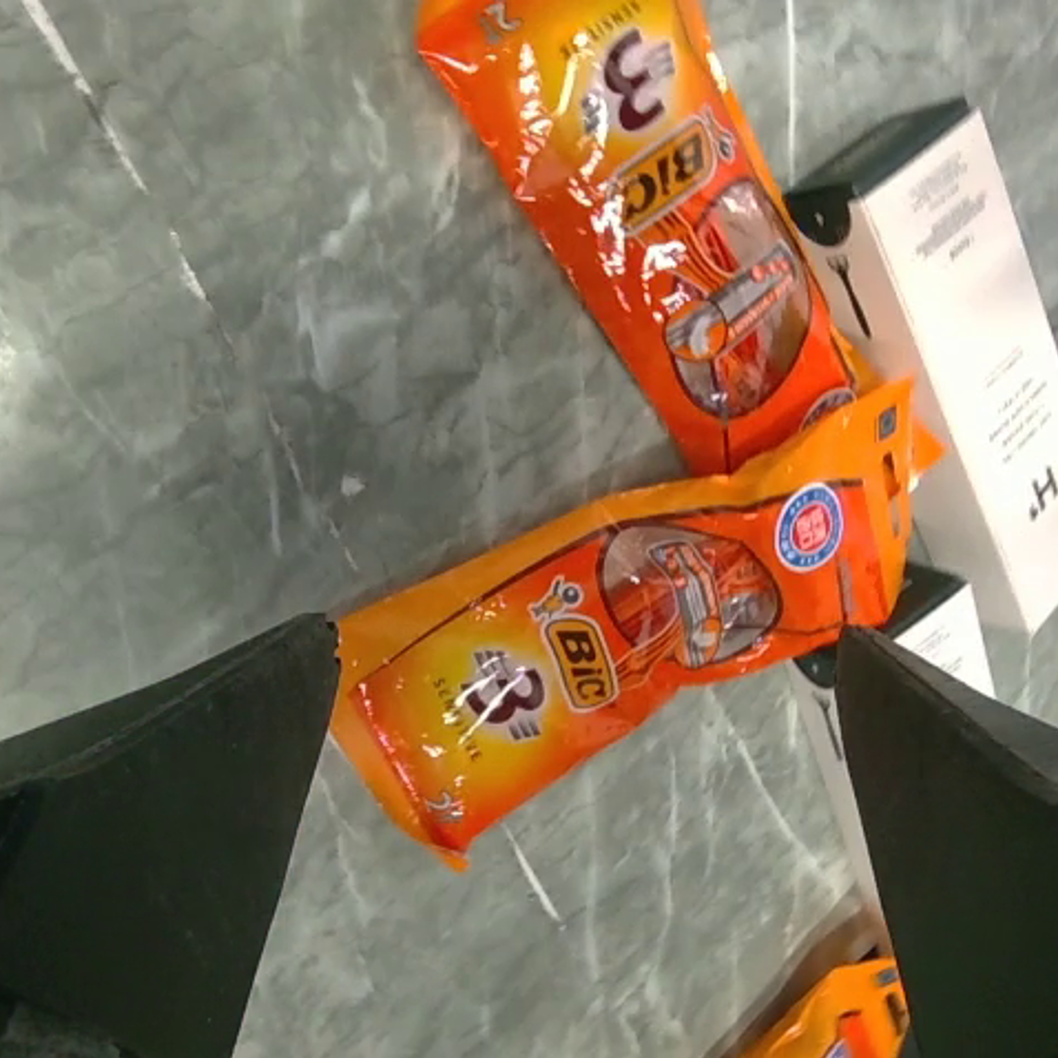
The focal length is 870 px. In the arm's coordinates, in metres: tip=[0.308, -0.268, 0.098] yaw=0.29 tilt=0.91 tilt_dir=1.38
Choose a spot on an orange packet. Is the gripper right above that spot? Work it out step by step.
Orange packet: pixel (512, 665)
Spot straight below the gripper: (438, 576)
Gap right in the image: about 0.016 m
Gap up in the image: about -0.023 m
Image right, in the arm's axes = (cos(yaw), sin(yaw)) = (cos(0.29), sin(0.29)) = (0.958, 0.286)
Image up, in the arm's axes = (-sin(yaw), cos(yaw)) = (-0.286, 0.958)
Move = gap right * image right + gap up * image up = 0.016 * (0.958, 0.286) + (-0.023) * (-0.286, 0.958) = (0.022, -0.017) m
Target = tip + move = (0.308, -0.268) + (0.022, -0.017) = (0.330, -0.285) m
Length of the move = sqrt(0.022^2 + (-0.017)^2) = 0.028 m
Lined up (within 0.02 m)? 0.028 >= 0.02, so no
